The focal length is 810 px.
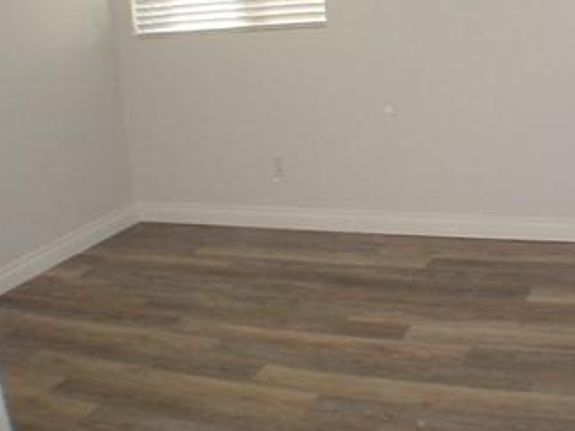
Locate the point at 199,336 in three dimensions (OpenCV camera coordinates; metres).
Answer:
(-0.33, 0.46, 3.17)

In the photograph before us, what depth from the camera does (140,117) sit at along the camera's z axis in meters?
4.64

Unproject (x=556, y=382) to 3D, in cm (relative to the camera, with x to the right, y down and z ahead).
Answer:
(85, 53, 252)

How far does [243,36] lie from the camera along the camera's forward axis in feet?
13.9

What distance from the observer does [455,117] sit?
3.82 m

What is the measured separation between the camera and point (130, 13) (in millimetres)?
4503

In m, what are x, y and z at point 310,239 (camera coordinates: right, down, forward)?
(0.12, 0.12, 4.20)

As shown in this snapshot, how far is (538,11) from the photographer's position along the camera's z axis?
3.53m

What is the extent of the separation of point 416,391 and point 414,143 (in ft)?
5.49

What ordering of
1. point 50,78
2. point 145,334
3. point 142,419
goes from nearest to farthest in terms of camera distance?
point 142,419 < point 145,334 < point 50,78

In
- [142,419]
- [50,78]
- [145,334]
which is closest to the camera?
[142,419]

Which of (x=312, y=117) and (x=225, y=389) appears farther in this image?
(x=312, y=117)

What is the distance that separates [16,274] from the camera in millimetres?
3958

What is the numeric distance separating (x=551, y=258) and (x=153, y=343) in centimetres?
177

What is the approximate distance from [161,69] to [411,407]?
2.67 meters

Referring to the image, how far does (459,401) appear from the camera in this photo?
8.13ft

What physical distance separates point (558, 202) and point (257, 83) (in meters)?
1.67

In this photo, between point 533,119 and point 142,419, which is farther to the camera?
point 533,119

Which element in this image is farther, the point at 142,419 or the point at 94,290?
the point at 94,290

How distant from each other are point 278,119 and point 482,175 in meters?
1.12

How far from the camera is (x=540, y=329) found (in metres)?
2.89

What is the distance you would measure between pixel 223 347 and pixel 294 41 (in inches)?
69.3

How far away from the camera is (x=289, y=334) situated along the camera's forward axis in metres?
3.09
